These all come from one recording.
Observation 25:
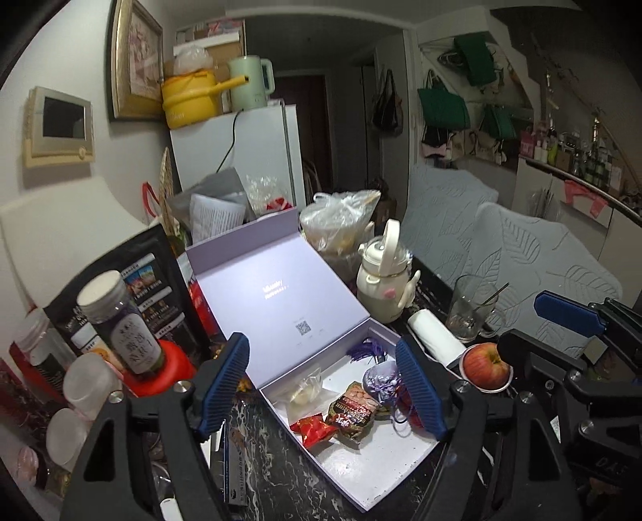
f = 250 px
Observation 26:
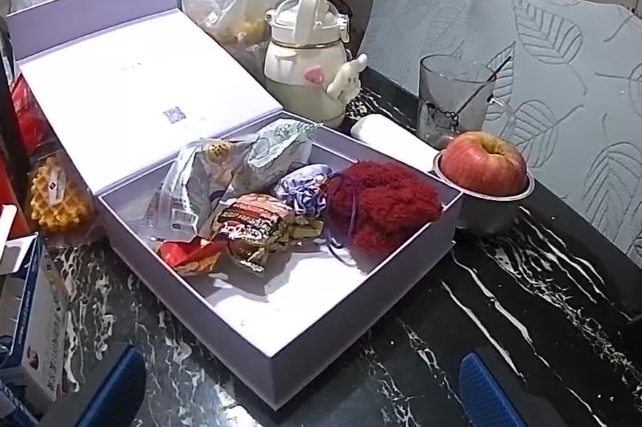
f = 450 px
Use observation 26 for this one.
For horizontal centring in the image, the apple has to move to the left.
